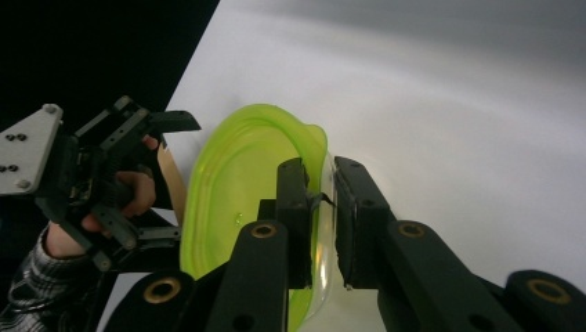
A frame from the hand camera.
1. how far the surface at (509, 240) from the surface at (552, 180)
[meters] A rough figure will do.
0.03 m
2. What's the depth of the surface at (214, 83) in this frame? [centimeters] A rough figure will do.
35 cm
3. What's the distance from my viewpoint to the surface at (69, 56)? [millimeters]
933 mm
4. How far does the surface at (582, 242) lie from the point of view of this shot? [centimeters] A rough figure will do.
10 cm
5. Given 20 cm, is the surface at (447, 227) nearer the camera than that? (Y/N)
Y
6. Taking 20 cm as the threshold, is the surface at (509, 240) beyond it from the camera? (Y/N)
N
